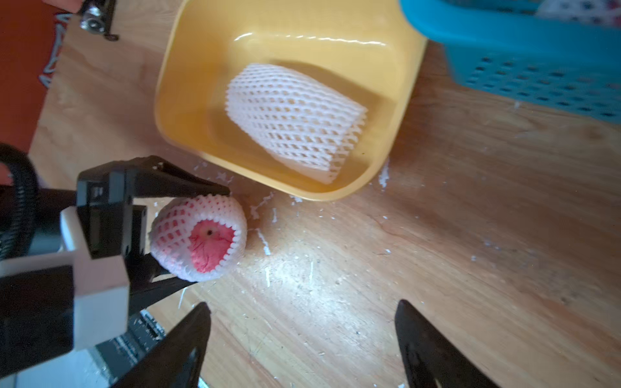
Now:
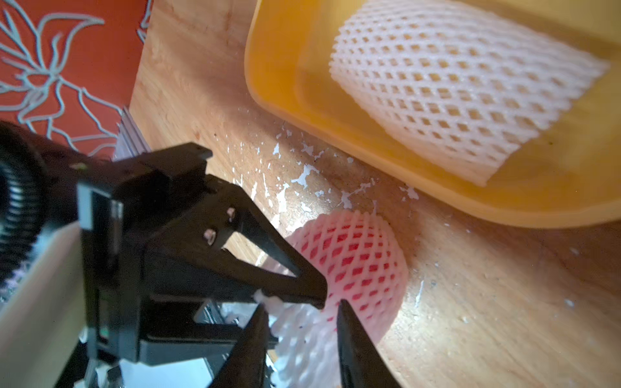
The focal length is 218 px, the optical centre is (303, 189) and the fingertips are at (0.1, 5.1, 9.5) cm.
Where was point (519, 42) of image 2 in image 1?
[323, 96]
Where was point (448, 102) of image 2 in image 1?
[293, 132]
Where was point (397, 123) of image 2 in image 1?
[272, 149]
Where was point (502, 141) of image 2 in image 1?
[325, 154]
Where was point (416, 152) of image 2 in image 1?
[291, 168]
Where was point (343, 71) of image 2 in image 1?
[235, 114]
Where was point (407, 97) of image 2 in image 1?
[272, 130]
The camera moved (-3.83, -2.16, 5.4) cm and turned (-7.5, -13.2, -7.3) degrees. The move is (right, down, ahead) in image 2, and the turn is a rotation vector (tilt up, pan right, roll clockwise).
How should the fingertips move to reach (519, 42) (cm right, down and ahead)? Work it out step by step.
Same point in image 1: (323, 96)
Lens distortion: small
Without the rotation = (323, 96) rotated by (7.5, 13.2, 7.3) degrees = (395, 60)
Parallax in x = 395 - 519 = -124 px
Pixels from centre = 395 - 303 = 92 px
Depth = (focal length * move right - pixels from centre * move ahead) / parallax = (218 * (-3.83) - 92 * 5.4) / (-124) = (-834.94 - 496.8) / (-124) = -1331.74 / (-124) = 10.7 cm
Right of the camera ≈ 10.7 cm
Down from the camera ≈ -6.8 cm
From the fingertips = (right, down, depth) - fingertips = (10.7, -6.8, 10.7) - (0.1, 5.1, 9.5) = (10.6, -11.9, 1.2) cm
Is that point where the fingertips would close? no
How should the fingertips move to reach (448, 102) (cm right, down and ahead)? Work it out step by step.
Same point in image 1: (293, 132)
Lens distortion: small
Without the rotation = (293, 132) rotated by (7.5, 13.2, 7.3) degrees = (354, 101)
Parallax in x = 354 - 448 = -94 px
Pixels from centre = 354 - 303 = 51 px
Depth = (focal length * move right - pixels from centre * move ahead) / parallax = (218 * (-3.83) - 51 * 5.4) / (-94) = (-834.94 - 275.4) / (-94) = -1110.34 / (-94) = 11.8 cm
Right of the camera ≈ 7.8 cm
Down from the camera ≈ -4.4 cm
From the fingertips = (right, down, depth) - fingertips = (7.8, -4.4, 11.8) - (0.1, 5.1, 9.5) = (7.7, -9.5, 2.3) cm
Is that point where the fingertips would close? no
